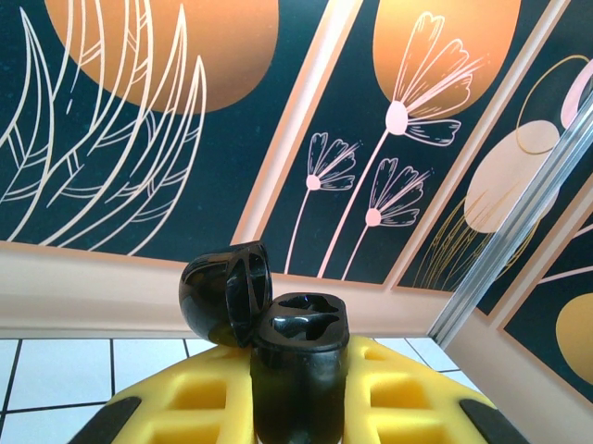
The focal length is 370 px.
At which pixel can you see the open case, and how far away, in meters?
(298,326), 0.085 meters

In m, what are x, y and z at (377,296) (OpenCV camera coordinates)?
(0.171, 0.150, 0.757)

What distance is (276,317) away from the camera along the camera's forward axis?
8.4 centimetres

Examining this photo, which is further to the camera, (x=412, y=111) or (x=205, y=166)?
(x=412, y=111)

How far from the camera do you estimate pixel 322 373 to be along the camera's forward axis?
0.07m

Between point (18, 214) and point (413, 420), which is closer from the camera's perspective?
point (413, 420)

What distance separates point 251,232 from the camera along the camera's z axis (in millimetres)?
546

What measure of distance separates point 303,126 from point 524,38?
40.0cm

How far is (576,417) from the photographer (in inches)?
26.68

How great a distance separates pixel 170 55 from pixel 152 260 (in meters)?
0.26

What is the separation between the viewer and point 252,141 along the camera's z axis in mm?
475

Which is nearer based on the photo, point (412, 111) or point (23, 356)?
point (23, 356)

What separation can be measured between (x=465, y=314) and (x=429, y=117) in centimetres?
53.0

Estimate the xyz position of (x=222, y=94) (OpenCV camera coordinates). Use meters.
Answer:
(-0.085, -0.153, 0.432)

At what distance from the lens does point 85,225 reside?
0.44 m

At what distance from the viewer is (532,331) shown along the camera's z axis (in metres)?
0.76

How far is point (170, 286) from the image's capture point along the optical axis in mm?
533

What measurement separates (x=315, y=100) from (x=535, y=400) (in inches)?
29.10
